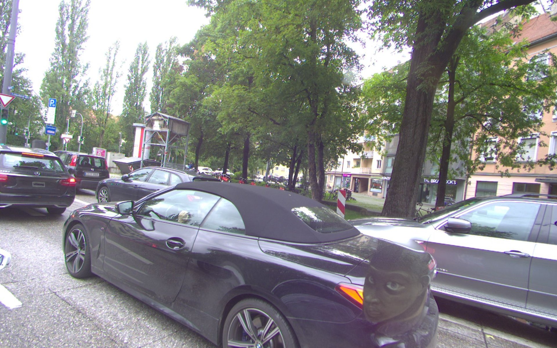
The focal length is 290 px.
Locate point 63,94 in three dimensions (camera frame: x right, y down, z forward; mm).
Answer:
(-35691, -13942, 47368)

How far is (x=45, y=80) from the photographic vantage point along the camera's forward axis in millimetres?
48516

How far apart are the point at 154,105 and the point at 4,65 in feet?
86.4

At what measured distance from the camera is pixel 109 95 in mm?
57540

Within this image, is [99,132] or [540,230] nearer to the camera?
[540,230]

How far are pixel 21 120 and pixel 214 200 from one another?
61.1 meters

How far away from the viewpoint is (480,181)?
96.0 ft

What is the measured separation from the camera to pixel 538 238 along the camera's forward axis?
3.43m

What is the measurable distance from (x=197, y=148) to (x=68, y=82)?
3603 centimetres

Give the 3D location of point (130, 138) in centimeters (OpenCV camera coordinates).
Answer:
(-3307, -924, 6333)

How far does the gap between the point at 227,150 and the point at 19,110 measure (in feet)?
126

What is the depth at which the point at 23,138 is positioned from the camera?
48401 millimetres

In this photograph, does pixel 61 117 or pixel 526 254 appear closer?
pixel 526 254

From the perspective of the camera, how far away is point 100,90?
190 feet

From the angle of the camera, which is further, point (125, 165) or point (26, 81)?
point (26, 81)

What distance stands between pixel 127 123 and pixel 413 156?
221 feet

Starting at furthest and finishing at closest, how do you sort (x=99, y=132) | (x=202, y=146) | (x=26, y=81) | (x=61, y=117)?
(x=99, y=132) → (x=61, y=117) → (x=26, y=81) → (x=202, y=146)

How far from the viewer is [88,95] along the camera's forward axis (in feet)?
165

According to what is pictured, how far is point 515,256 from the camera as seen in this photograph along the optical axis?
343cm

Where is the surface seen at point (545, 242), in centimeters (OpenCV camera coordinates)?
(312, 68, 336)

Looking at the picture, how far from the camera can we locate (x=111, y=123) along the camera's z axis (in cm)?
6302

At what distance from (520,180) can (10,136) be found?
69313 millimetres

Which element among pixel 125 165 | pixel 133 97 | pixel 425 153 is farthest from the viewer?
pixel 133 97
